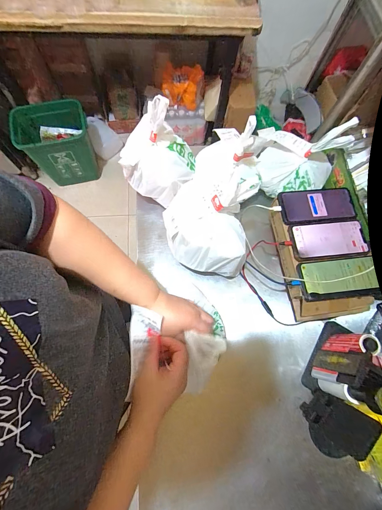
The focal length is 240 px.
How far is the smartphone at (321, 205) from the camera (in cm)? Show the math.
Opposite edges: (281, 210), (352, 203)
Physical size across the line of sight ~ 15.9 cm
Size in the image = sqrt((352 - 281)**2 + (210 - 203)**2) = 71 px
Depth = focal length * physical size / size in the image = 240 * 15.9 / 71 = 53.7 cm
